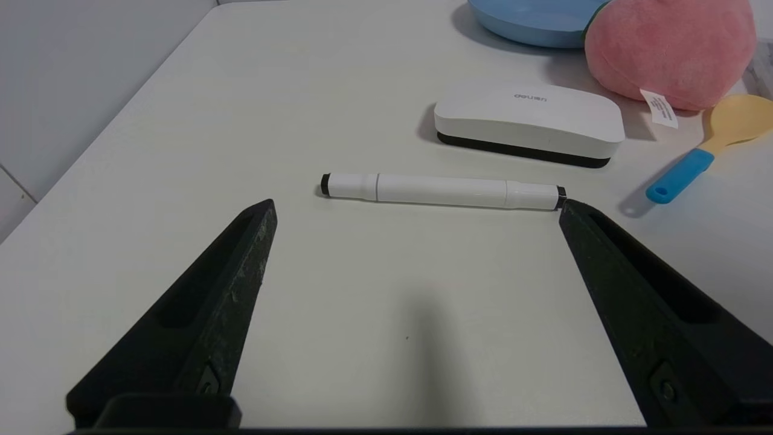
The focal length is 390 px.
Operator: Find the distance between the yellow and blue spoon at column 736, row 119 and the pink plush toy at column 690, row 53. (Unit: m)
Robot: 0.062m
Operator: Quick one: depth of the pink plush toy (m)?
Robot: 0.272m
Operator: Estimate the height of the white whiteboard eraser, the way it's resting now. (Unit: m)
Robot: 0.032m
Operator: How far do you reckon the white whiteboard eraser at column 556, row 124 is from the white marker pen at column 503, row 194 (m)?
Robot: 0.065m
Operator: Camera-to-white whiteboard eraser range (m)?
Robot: 0.252m
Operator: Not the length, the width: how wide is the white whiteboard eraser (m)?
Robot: 0.052m
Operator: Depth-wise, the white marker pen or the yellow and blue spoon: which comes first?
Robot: the white marker pen
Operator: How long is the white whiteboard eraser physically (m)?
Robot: 0.125m
